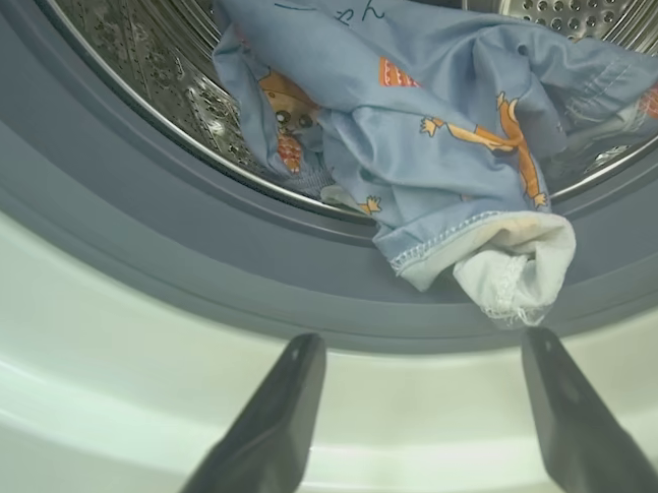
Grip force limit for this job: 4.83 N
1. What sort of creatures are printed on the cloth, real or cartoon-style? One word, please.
Cartoon
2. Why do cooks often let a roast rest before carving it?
Resting helps the meat hold on to its juices when it is cut.
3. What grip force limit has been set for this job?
4.83 N
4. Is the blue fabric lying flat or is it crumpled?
The blue fabric is crumpled and bunched up.
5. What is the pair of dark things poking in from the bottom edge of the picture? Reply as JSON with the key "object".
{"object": "gripper fingers"}
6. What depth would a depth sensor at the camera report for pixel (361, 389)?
Roughly 20.3 cm.
